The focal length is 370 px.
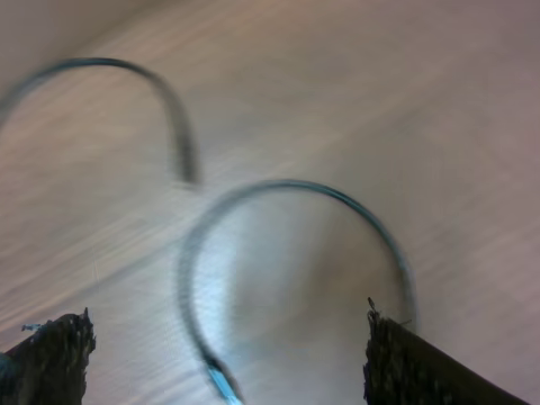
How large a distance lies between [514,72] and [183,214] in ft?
0.815

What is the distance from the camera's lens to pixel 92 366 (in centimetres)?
24.4

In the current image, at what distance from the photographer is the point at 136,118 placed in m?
0.269

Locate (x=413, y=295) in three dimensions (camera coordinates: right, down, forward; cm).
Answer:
(9.2, 6.0, 24.6)

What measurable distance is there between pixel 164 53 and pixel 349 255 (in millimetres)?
204

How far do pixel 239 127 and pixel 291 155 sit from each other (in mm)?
44

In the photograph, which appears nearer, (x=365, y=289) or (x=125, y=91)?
(x=365, y=289)

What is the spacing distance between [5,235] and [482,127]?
0.353 meters

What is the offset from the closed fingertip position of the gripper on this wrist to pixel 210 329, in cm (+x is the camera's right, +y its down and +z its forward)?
(-3.1, 5.2, 15.2)

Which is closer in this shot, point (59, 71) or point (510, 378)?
point (510, 378)

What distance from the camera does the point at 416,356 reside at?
0.077 metres

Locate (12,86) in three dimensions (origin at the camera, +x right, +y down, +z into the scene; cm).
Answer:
(-20.5, -9.3, 27.0)

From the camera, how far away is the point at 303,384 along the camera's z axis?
9.44 inches

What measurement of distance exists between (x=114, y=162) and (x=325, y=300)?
0.182m

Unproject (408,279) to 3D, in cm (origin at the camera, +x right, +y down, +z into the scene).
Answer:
(9.0, 5.0, 24.7)

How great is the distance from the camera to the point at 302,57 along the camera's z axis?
0.272m

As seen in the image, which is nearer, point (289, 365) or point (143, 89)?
point (289, 365)

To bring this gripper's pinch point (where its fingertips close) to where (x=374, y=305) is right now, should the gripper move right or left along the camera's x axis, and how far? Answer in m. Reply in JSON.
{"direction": "right", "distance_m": 0.077}

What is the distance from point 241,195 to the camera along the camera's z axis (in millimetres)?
259

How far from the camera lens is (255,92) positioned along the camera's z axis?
0.882 feet

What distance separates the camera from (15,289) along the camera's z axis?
0.831 feet

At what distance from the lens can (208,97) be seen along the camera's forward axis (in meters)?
0.270

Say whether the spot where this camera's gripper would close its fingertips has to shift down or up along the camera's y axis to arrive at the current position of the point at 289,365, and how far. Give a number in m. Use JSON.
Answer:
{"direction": "down", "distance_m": 0.072}

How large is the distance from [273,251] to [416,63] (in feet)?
0.548

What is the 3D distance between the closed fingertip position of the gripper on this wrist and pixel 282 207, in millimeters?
166
